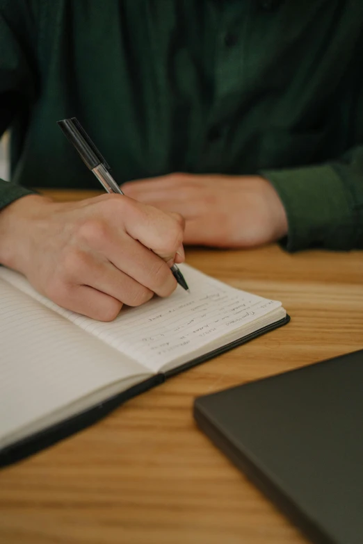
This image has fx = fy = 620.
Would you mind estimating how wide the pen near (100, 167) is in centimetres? 1.1
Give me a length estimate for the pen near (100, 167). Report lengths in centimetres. 13.5
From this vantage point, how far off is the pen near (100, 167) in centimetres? 39.8
